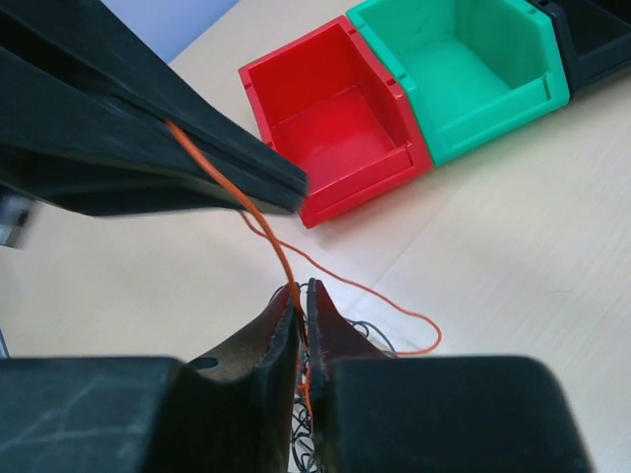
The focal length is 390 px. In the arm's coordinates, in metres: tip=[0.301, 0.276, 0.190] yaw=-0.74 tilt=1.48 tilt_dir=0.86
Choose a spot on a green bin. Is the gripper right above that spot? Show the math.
Green bin: at (476, 64)
Going straight down, the gripper lands at: (383, 388)
Gap right in the image ≈ 0.131 m
Gap up in the image ≈ 0.302 m
Image right, in the arm's axes = (cos(yaw), sin(yaw)) = (cos(-0.74), sin(-0.74)) = (0.738, -0.674)
Image up, in the arm's axes = (-sin(yaw), cos(yaw)) = (0.674, 0.738)
Move = gap right × image right + gap up × image up = 0.131 × (0.738, -0.674) + 0.302 × (0.674, 0.738) = (0.300, 0.135) m
New position = tip + move = (0.301, 0.276) + (0.300, 0.135) = (0.601, 0.411) m
Length of the move = √(0.300² + 0.135²) = 0.329 m
Lined up (within 0.02 m)? 0.329 ≥ 0.02, so no
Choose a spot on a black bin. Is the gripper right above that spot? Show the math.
Black bin: at (593, 29)
Going straight down, the gripper lands at: (383, 388)
Gap right in the image ≈ 0.238 m
Gap up in the image ≈ 0.306 m
Image right, in the arm's axes = (cos(yaw), sin(yaw)) = (cos(-0.74), sin(-0.74)) = (0.738, -0.674)
Image up, in the arm's axes = (-sin(yaw), cos(yaw)) = (0.674, 0.738)
Move = gap right × image right + gap up × image up = 0.238 × (0.738, -0.674) + 0.306 × (0.674, 0.738) = (0.382, 0.065) m
New position = tip + move = (0.301, 0.276) + (0.382, 0.065) = (0.683, 0.341) m
Length of the move = √(0.382² + 0.065²) = 0.387 m
Lined up (within 0.02 m)? 0.387 ≥ 0.02, so no
